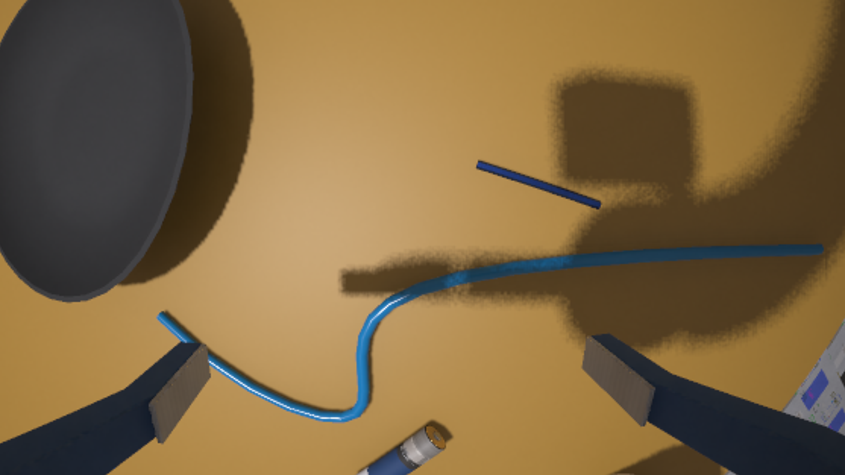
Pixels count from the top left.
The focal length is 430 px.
How far forward of the tool tip is the battery, along the tool axis, in cm? Roughly is fine. Just the number.
Answer: 5
In which direction and by how much should the end effector translate sideways to align with the driver bit, in cm? Roughly is fine. Just the number. Positive means right.
Answer: 6
I need to center on the bowl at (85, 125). Shift left or right?
Answer: left
Give me the fingertip distance to the point at (232, 434). [cm] Roughly is fine. Just the number.
Answer: 15
The bowl: how far in front of the fingers, along the direction the hand points, in cm? Roughly is fine. Just the number.
Answer: 11
